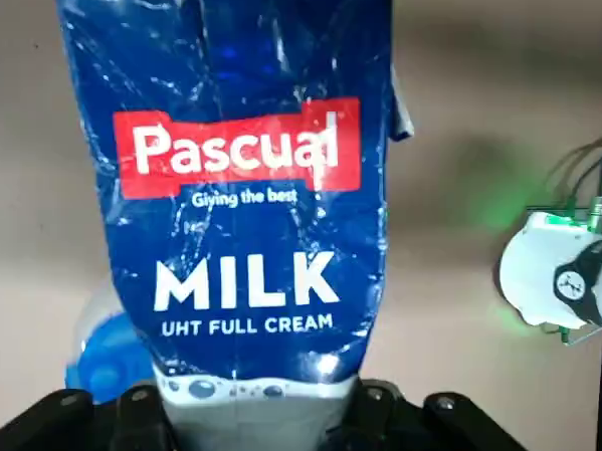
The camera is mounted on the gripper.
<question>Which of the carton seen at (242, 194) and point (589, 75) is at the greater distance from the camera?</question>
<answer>point (589, 75)</answer>
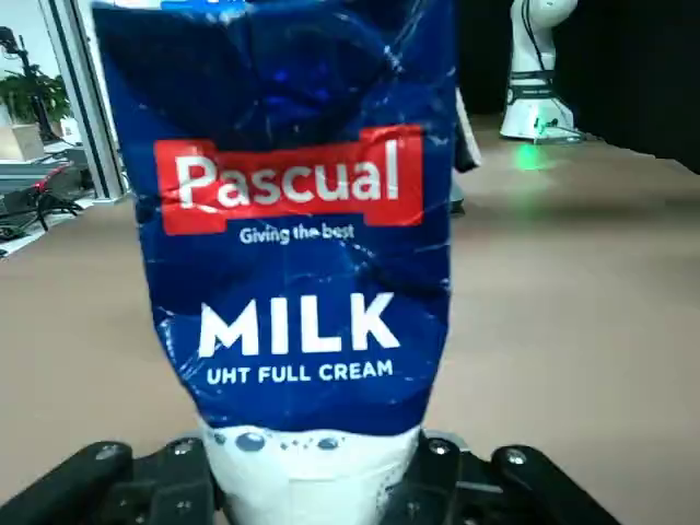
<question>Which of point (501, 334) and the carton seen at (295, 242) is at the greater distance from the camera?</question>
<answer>point (501, 334)</answer>
